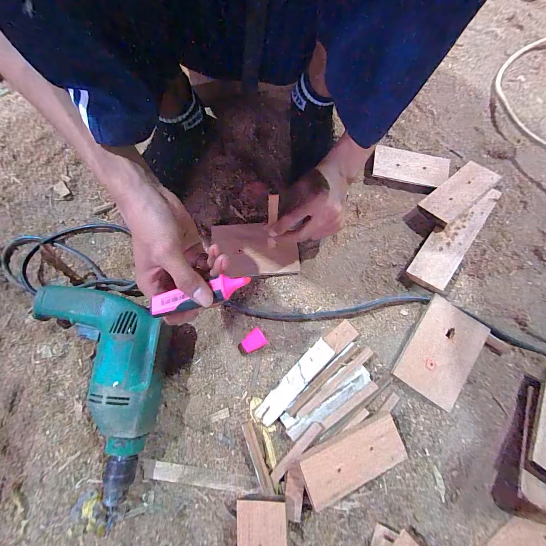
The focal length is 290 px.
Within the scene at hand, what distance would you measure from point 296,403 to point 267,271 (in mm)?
180

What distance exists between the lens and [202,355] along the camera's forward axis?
0.390m

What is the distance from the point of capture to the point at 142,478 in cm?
34.0

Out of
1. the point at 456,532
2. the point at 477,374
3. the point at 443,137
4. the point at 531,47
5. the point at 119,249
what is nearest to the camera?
the point at 456,532

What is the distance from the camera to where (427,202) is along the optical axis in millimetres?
432

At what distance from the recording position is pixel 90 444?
0.351m

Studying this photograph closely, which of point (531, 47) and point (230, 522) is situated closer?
point (230, 522)

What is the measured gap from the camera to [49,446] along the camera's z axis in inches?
13.65

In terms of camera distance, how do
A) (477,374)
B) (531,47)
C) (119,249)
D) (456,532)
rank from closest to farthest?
(456,532) < (477,374) < (119,249) < (531,47)

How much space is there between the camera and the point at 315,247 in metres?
0.433

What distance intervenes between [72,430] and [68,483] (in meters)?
0.055

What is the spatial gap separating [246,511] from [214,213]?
38.2 centimetres

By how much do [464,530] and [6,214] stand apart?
29.10 inches

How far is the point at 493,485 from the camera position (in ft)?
1.090

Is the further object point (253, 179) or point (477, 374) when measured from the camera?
point (253, 179)

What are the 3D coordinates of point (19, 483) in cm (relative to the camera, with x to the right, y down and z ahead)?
(-29.7, 24.7, 33.4)

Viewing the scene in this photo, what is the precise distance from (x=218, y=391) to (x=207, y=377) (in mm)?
24

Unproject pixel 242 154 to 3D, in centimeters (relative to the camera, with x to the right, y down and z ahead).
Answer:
(-5.2, -19.9, 47.9)

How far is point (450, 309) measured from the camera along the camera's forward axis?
15.45 inches

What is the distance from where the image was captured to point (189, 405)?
372 mm

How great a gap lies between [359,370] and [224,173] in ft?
1.178

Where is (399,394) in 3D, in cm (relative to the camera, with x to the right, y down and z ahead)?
(16.5, 15.7, 37.1)

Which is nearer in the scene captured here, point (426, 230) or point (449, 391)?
point (449, 391)
